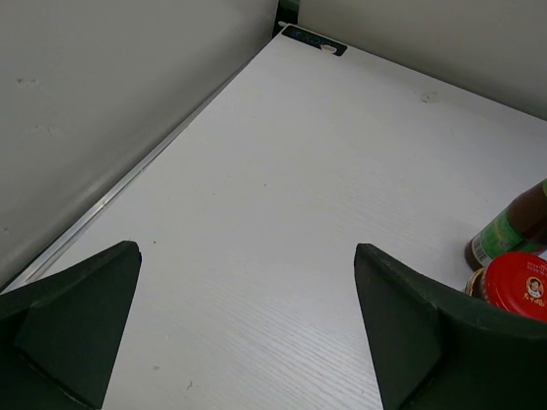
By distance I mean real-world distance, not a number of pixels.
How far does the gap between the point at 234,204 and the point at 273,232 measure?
0.058m

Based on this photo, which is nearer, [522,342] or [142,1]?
[522,342]

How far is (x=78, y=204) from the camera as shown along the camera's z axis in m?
0.470

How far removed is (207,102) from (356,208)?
291mm

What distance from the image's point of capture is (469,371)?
0.068m

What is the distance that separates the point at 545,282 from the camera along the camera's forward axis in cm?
27.8

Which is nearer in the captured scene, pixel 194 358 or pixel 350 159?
pixel 194 358

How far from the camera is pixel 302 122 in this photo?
21.24 inches

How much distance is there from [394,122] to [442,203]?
0.141 m

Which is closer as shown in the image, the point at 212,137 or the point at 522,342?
the point at 522,342

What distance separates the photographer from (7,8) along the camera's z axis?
0.287m

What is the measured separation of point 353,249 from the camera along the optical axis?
1.426 ft

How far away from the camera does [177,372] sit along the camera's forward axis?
1.137 ft

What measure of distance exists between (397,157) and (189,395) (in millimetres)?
380

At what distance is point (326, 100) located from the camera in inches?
22.48

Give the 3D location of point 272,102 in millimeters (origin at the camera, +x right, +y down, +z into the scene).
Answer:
(-2, -148, 558)

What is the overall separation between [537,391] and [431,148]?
52.1 centimetres

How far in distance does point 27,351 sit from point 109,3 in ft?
1.254

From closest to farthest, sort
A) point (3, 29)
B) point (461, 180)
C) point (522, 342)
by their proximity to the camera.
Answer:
1. point (522, 342)
2. point (3, 29)
3. point (461, 180)

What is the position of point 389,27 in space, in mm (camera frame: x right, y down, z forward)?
(186, -285, 624)

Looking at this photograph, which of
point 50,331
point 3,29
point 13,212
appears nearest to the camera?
point 50,331

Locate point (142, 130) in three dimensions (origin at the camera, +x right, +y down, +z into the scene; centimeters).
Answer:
(-17.6, -10.0, 51.4)

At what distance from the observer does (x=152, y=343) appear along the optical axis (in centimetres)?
35.8
